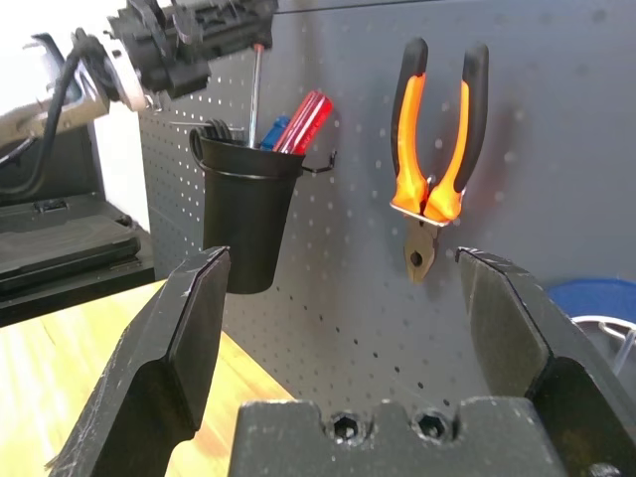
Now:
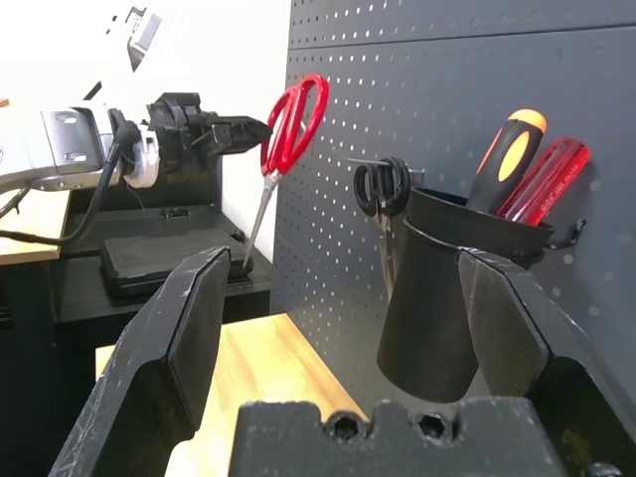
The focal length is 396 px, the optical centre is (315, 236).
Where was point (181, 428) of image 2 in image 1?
on the gripper
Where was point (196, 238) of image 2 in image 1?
[75, 226]
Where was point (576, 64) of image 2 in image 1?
[320, 38]
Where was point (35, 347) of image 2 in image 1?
out of view
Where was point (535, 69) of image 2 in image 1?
[299, 42]
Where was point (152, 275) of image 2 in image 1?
[27, 267]
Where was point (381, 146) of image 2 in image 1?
[215, 113]
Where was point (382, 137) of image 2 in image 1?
[214, 105]
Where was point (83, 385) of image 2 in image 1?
out of view
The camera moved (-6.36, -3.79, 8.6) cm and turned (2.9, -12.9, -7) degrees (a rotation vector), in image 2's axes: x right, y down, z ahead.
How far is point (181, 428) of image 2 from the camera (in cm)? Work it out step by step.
Match in image 1: it moves with the camera, so can't triangulate
Depth by eye ≈ 8.8 cm
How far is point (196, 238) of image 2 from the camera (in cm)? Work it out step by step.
Match in image 1: (75, 226)
Lens distortion: small
Corrected for the turn = (75, 226) rotated by (-2.9, 12.9, 7) degrees = (185, 225)
Disparity in y = 225 - 238 = -13 px
Pixels from centre = 225 - 236 = -11 px
Depth = (focal length * move down - pixels from centre * move ahead) / disparity = (396 * (-3.79) - (-11) * 8.6) / (-13) = (-1500.84 - (-94.6)) / (-13) = -1406.24 / (-13) = 108.2 cm
